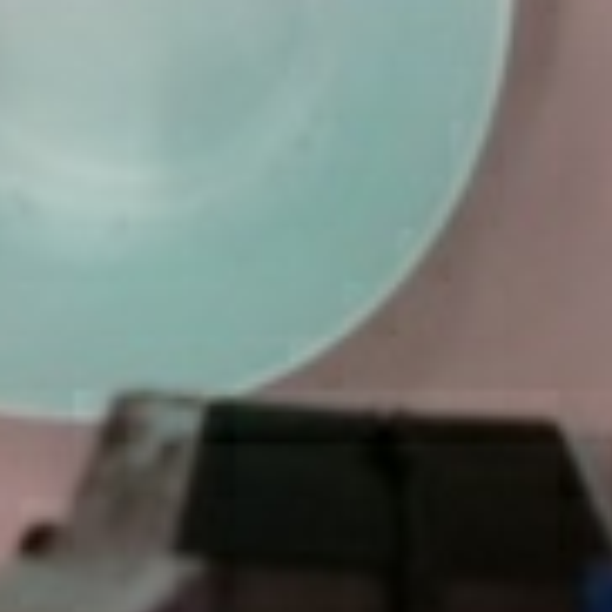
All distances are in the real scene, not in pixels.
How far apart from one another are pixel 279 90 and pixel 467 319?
0.195 ft

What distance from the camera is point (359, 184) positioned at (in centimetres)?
17.6

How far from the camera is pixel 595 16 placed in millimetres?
188

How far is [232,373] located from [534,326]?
0.073 m

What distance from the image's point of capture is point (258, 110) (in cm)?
19.6

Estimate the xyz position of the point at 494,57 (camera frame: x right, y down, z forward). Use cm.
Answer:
(2.8, -3.7, 15.2)

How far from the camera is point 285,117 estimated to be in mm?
194

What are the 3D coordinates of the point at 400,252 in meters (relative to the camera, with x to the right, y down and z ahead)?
(0.015, -0.008, 0.160)

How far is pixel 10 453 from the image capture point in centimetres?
22.5

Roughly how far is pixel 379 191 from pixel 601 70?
0.175 ft

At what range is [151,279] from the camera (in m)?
0.191

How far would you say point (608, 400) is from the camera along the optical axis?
0.211m

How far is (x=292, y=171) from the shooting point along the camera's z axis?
0.191 metres

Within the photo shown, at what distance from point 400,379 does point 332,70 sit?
6.6 cm

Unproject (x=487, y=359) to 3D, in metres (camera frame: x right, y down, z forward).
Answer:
(0.038, 0.011, 0.211)

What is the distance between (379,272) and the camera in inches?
6.33

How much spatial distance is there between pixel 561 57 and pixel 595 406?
7.2cm

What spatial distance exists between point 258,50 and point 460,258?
56mm
